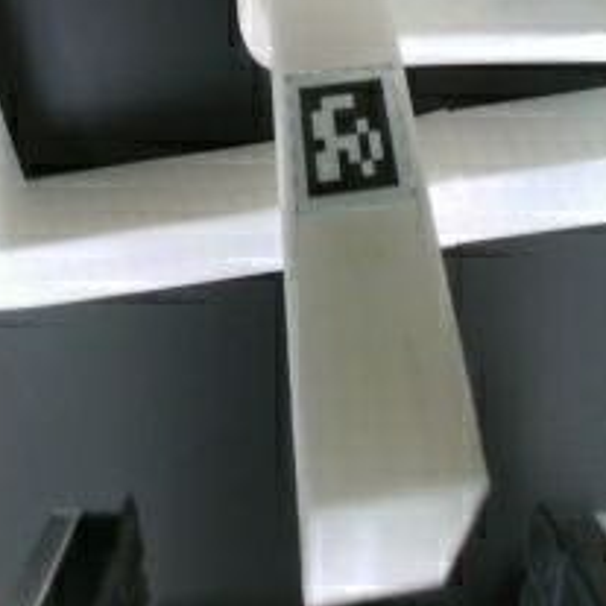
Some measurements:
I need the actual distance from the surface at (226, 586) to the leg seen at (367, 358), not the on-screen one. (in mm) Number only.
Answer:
340
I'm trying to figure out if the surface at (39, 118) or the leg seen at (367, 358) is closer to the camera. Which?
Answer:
leg seen at (367, 358)
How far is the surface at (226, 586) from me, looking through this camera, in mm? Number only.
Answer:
392
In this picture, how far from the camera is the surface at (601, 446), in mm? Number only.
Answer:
328
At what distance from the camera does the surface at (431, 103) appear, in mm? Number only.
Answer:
216
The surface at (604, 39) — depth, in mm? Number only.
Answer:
178
